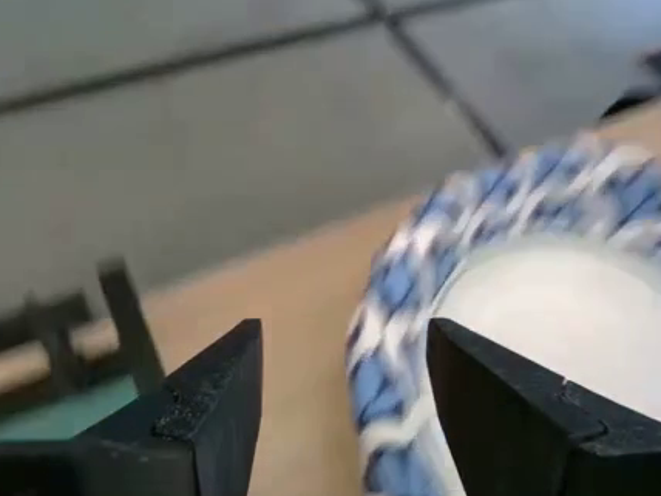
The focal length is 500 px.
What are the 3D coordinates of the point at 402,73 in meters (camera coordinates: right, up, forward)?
(0.263, 0.650, 1.887)

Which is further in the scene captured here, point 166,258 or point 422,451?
point 166,258

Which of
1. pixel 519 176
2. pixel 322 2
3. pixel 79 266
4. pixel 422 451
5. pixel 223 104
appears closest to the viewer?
pixel 422 451

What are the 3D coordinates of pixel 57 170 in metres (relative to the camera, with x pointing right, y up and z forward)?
(-0.823, 0.233, 1.454)

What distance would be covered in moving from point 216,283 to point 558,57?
2.192 meters

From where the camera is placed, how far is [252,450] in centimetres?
9.0

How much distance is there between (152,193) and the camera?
4.693 feet

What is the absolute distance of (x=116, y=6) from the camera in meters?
1.992

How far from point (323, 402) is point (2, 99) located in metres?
1.890

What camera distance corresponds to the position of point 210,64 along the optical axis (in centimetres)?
179.9

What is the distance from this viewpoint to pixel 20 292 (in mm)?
1215

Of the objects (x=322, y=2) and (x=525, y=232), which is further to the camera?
(x=322, y=2)

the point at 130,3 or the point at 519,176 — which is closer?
the point at 519,176

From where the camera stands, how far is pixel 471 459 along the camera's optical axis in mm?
86

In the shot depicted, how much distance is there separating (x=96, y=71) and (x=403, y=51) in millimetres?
1153

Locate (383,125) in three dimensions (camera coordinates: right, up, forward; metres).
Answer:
(0.175, 0.410, 1.700)

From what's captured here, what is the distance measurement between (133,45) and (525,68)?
4.945 feet

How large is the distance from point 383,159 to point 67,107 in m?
1.059

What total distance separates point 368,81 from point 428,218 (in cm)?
174.0

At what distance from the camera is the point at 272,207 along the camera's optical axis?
1.442 metres

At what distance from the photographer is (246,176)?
1.501 metres

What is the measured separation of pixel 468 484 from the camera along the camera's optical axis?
87mm

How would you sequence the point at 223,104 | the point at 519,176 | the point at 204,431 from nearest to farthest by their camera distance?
1. the point at 204,431
2. the point at 519,176
3. the point at 223,104
